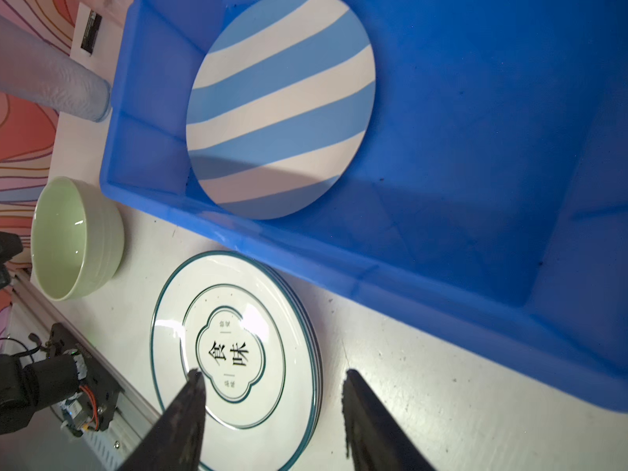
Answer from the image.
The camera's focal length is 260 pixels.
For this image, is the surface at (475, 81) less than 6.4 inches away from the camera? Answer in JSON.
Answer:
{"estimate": false}
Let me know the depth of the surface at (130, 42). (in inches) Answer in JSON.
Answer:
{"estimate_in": 8.4}
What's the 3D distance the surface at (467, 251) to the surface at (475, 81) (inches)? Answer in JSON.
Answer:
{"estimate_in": 4.5}
